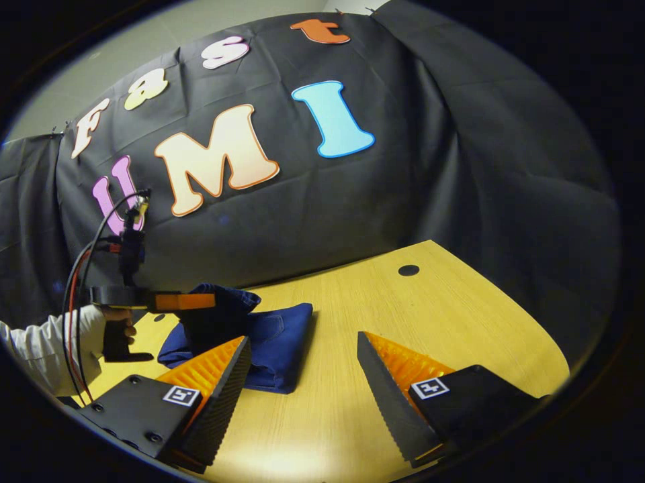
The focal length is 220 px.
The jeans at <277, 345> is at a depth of 12 in.
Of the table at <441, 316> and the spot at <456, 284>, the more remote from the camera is the spot at <456, 284>.
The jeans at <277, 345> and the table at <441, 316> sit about 11 in from each other.
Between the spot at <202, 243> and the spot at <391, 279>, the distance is 22 in.
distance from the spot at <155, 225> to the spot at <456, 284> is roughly 34 in
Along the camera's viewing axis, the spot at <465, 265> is 17 in out.
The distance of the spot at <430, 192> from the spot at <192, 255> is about 31 in.
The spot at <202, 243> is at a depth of 23 in.
